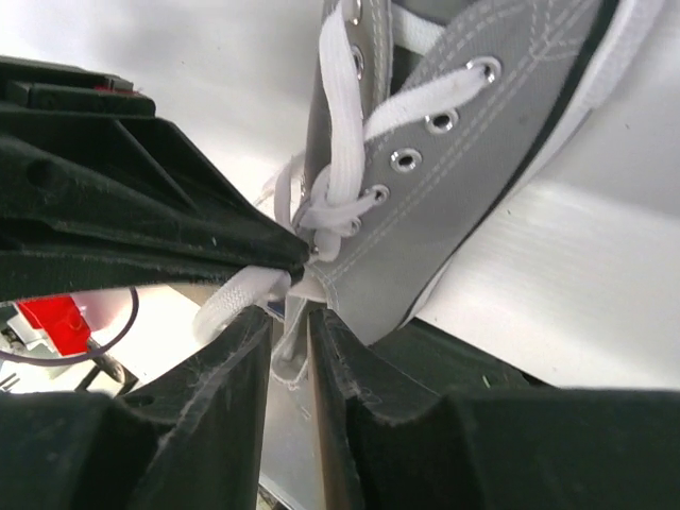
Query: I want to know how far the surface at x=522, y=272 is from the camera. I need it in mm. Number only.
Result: 204
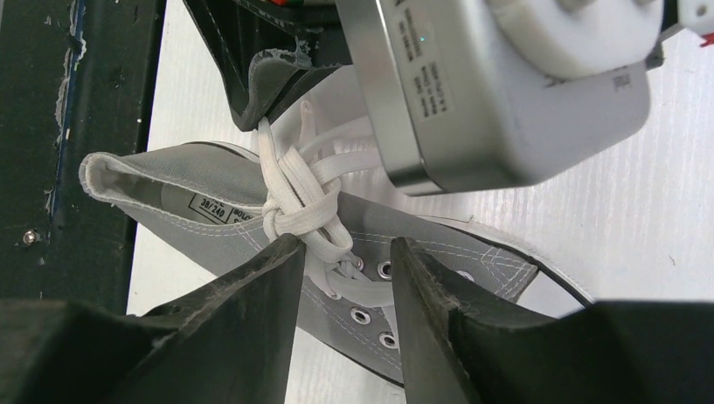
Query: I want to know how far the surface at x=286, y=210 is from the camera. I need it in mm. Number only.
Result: 151
